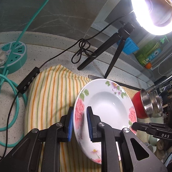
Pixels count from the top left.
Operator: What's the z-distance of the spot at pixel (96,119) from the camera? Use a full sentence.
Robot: The distance between the camera and the spot at pixel (96,119) comes out to 3.6 in.
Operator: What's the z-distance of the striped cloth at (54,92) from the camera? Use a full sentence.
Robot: The distance between the camera and the striped cloth at (54,92) comes out to 5.9 in.
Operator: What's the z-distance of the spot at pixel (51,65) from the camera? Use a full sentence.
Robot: The distance between the camera and the spot at pixel (51,65) comes out to 8.4 in.
